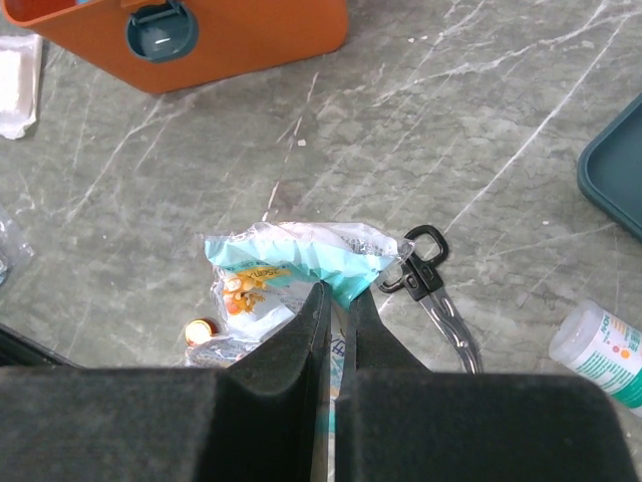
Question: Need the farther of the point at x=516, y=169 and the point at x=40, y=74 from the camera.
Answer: The more distant is the point at x=40, y=74.

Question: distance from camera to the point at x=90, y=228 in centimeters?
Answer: I'd estimate 43.1 cm.

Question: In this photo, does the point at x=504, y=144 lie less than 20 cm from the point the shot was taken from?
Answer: No.

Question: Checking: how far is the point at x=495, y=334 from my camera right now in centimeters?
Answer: Its depth is about 30.5 cm.

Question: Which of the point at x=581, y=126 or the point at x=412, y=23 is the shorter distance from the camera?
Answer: That's the point at x=581, y=126.

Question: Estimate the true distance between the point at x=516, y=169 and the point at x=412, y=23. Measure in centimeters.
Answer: I'd say 14.7 cm.

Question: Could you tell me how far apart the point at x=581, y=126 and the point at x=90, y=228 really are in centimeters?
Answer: I'd say 43.3 cm.

